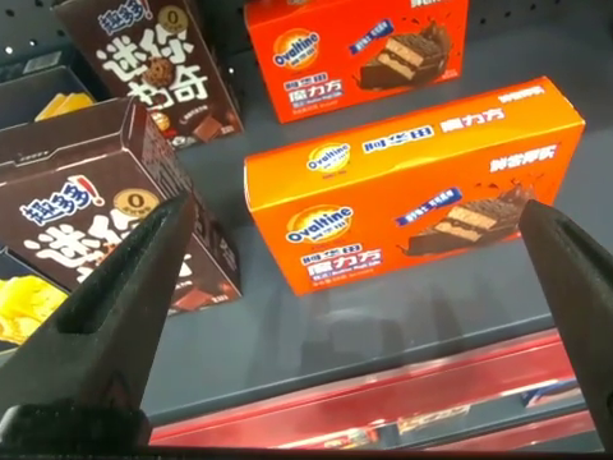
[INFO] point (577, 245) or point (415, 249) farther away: point (415, 249)
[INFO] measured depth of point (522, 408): 59.2 cm
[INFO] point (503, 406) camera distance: 59.7 cm
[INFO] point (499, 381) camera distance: 25.9 cm
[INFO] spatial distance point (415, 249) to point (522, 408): 46.9 cm
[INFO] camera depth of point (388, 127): 22.6 cm
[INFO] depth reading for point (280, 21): 32.5 cm
